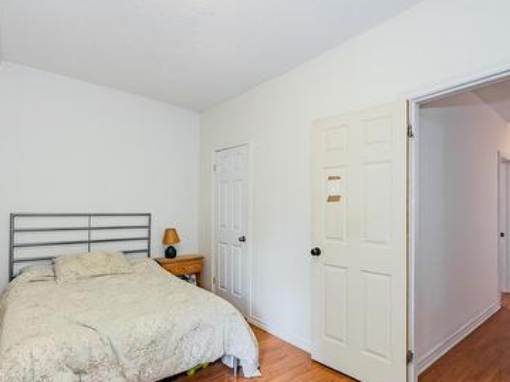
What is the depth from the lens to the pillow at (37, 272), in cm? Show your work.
Edge pixels: (15, 277), (54, 274)
True size across the line of sight ~ 37.1 cm
Size in the image = sqrt((54 - 15)**2 + (277 - 274)**2) = 39 px
Focal length ~ 310 px
Distance from the camera = focal length * true size / size in the image = 310 * 37.1 / 39 = 294.9 cm
